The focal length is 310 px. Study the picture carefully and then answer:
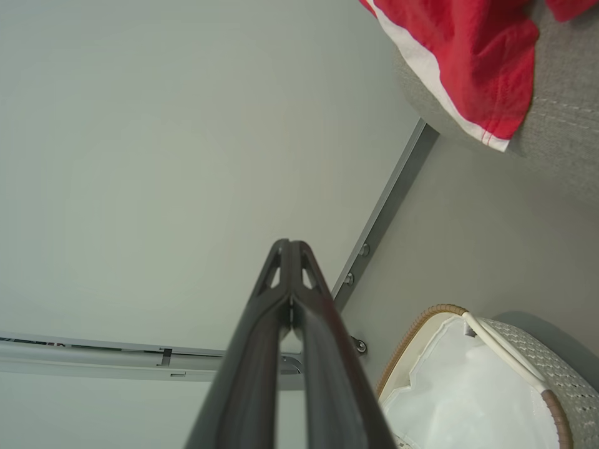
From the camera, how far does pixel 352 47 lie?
0.55 metres

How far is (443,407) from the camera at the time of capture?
0.48 meters

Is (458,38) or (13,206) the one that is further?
(13,206)

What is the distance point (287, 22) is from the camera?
0.51 metres

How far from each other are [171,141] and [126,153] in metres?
0.09

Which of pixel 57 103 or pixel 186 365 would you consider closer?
pixel 57 103

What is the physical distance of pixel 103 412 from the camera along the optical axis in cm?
61.3

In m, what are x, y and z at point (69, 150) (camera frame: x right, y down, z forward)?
(-0.419, -0.135, 0.523)

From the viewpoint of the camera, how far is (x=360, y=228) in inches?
30.00

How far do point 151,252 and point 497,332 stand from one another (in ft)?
2.11

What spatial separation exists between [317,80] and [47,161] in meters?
0.52

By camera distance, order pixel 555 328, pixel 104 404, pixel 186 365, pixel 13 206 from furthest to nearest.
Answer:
pixel 186 365 > pixel 104 404 > pixel 13 206 > pixel 555 328

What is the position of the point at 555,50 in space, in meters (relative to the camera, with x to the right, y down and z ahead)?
(0.133, -0.090, 0.159)

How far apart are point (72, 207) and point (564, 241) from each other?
2.730 ft

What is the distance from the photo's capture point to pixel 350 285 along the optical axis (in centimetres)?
91.8

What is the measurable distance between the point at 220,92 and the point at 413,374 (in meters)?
0.58

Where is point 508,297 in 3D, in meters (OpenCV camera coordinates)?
(0.326, 0.113, 0.489)

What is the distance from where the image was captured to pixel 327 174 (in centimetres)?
67.0

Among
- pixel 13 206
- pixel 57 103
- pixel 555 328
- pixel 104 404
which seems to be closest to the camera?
pixel 555 328

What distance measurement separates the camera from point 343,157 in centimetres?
65.8

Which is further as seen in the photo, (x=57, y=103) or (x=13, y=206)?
(x=13, y=206)

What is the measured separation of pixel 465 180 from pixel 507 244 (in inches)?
6.14

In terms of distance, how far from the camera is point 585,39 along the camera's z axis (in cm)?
14.3
